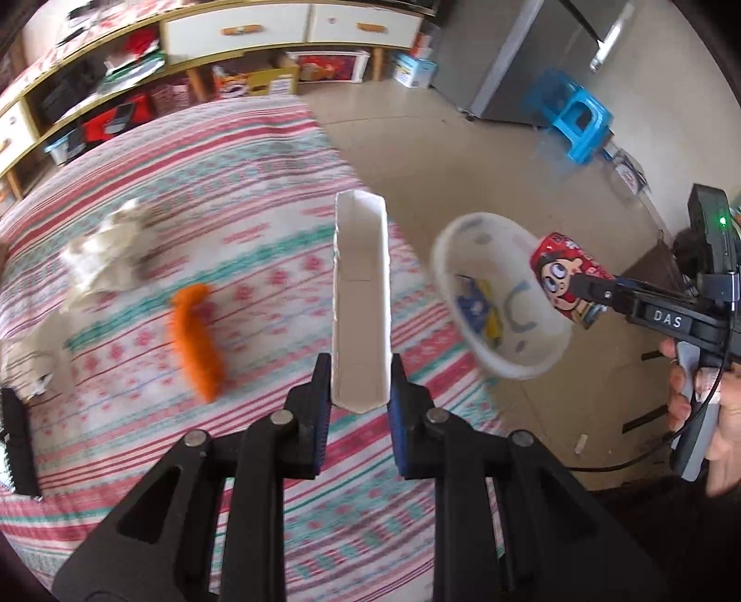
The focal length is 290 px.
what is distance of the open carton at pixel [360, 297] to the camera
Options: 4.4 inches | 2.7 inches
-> 4.4 inches
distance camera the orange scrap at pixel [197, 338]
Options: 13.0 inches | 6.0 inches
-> 6.0 inches
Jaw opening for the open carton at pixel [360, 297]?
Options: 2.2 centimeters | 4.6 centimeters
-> 2.2 centimeters
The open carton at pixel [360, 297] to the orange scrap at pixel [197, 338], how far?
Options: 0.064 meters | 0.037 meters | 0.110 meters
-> 0.110 meters
